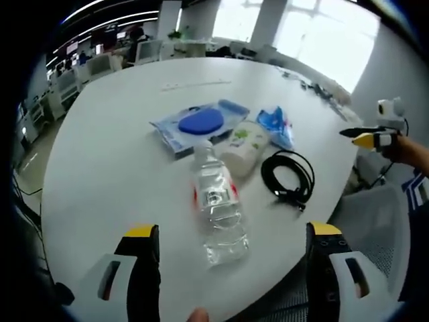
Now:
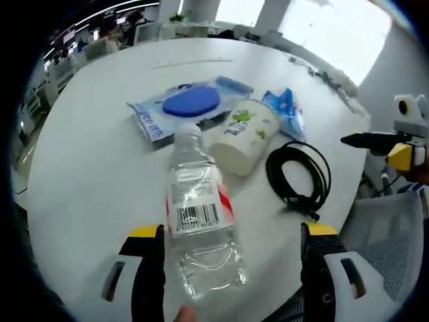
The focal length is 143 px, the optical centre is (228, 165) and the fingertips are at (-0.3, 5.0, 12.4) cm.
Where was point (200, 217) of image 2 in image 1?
[219, 199]
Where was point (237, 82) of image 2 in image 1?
[236, 104]
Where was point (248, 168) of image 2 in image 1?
[246, 170]
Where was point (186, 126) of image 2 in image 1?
[201, 141]
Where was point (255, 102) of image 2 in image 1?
[250, 123]
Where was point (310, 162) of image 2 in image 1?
[297, 166]
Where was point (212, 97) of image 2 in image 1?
[217, 118]
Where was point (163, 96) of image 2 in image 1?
[178, 117]
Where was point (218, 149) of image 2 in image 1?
[226, 156]
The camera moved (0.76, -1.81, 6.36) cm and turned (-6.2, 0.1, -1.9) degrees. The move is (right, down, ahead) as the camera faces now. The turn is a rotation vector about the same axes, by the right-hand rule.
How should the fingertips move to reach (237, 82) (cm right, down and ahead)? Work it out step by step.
In image 1: (236, 104)
Lens distortion: too large to triangulate
Depth by eye ≈ 25.9 cm
Right of the camera ≈ 2.0 cm
Down from the camera ≈ -17.1 cm
From the fingertips = (right, down, depth) − fingertips = (2.0, -17.1, 25.9) − (-0.3, 5.0, 12.4) = (2.3, -22.1, 13.5) cm
Between the fingers? no
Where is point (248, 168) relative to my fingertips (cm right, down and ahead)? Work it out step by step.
In image 1: (246, 170)
Lens distortion: too large to triangulate
Depth by eye ≈ 15.0 cm
Right of the camera = (x − centre x) × depth ÷ focal length = (248 − 228) × 15.0 ÷ 143 = 2.1 cm
Down from the camera = (y − centre y) × depth ÷ focal length = (168 − 165) × 15.0 ÷ 143 = 0.3 cm
From the fingertips = (right, down, depth) − fingertips = (2.1, 0.3, 15.0) − (-0.3, 5.0, 12.4) = (2.4, -4.7, 2.6) cm
Between the fingers? no
